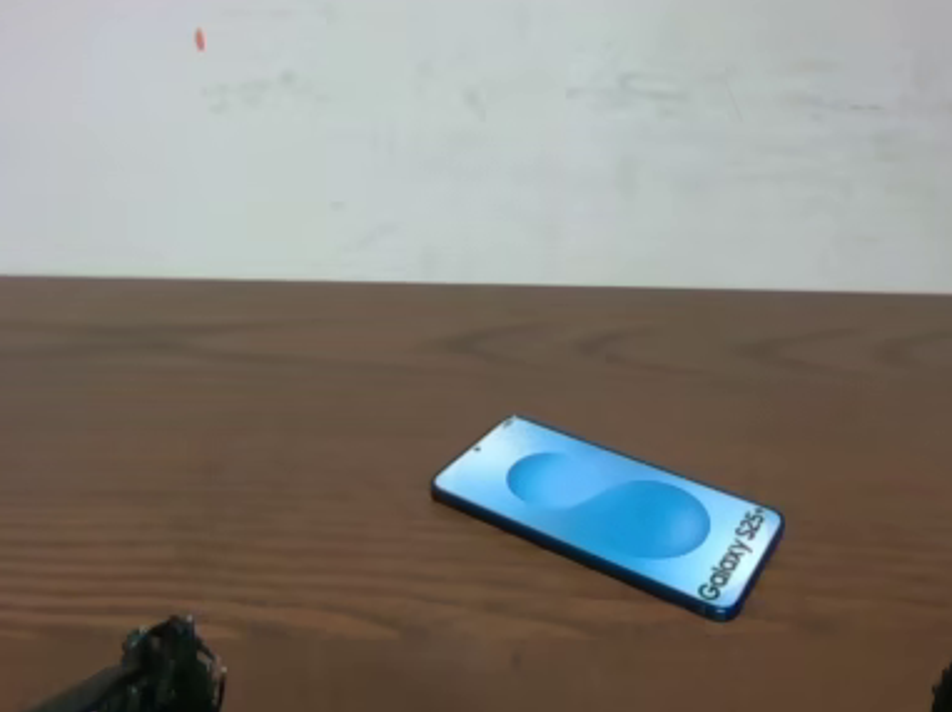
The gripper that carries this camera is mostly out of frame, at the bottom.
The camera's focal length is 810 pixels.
Is the phone right of the gripper or left of it?
Right, as far as I can tell.
How far to go forward till I'm level with the phone (cm)? A rough figure will do.
Around 24 centimeters forward.
